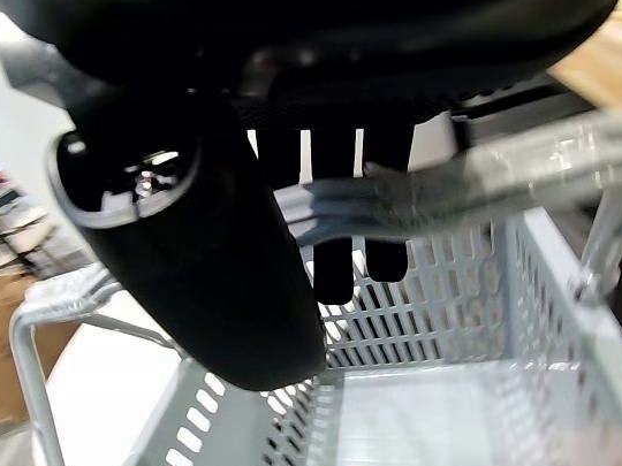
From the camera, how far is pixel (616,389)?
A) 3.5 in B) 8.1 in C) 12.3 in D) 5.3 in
D
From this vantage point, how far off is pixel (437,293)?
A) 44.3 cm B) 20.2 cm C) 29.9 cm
C
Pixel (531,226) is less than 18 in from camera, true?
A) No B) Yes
B
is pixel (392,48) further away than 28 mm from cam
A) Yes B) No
A
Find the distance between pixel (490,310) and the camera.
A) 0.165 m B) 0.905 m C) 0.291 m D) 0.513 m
C
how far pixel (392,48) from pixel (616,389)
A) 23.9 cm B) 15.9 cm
B
